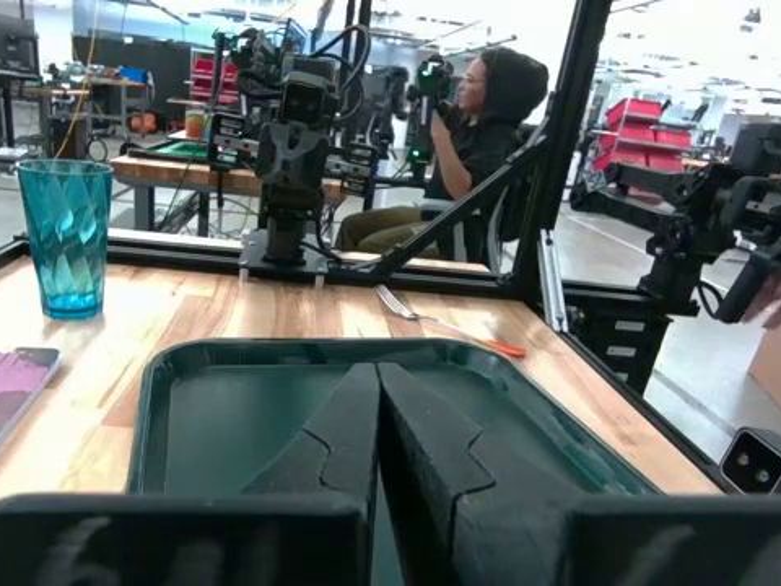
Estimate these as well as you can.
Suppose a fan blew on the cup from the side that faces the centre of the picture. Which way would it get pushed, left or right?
Left
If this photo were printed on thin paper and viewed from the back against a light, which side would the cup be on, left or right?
Right
